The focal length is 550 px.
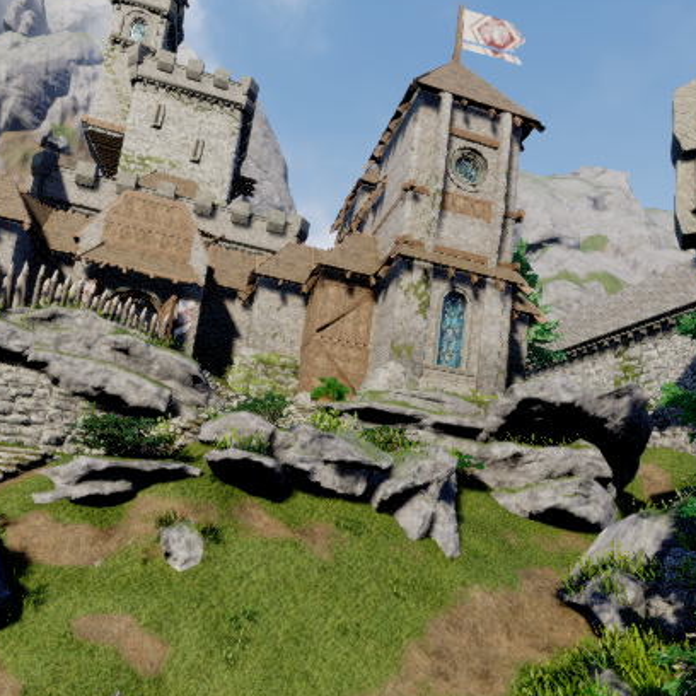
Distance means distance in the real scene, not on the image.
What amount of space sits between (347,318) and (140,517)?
17.4 m

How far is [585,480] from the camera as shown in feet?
63.4

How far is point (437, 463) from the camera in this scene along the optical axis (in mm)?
15906

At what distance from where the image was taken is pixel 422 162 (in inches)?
1117

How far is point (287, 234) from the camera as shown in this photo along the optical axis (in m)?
47.7

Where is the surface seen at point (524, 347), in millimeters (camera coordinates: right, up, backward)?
(9822, -98, -30911)

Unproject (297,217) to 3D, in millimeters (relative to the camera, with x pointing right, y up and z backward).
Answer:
(-4314, 10809, -48011)

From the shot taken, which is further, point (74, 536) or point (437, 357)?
point (437, 357)

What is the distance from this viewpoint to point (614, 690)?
371 inches

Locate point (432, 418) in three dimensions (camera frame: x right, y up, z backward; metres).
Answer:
(3.49, -3.01, -22.47)

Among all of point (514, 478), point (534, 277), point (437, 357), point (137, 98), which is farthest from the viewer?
point (137, 98)

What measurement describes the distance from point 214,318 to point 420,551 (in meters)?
21.8

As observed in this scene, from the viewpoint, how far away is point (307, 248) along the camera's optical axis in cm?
3350

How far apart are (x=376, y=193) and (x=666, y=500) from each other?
21806mm

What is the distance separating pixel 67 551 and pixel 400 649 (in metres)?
7.54

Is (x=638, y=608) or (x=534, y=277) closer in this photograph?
(x=638, y=608)

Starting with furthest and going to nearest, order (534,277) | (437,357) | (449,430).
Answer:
(534,277) > (437,357) > (449,430)

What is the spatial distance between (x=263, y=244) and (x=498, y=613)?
38.7 metres

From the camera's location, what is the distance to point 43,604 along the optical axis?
9.91m

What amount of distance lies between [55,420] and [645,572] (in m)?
18.2

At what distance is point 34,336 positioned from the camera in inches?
760

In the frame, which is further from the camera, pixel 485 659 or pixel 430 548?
pixel 430 548

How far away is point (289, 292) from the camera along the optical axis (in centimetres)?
3096
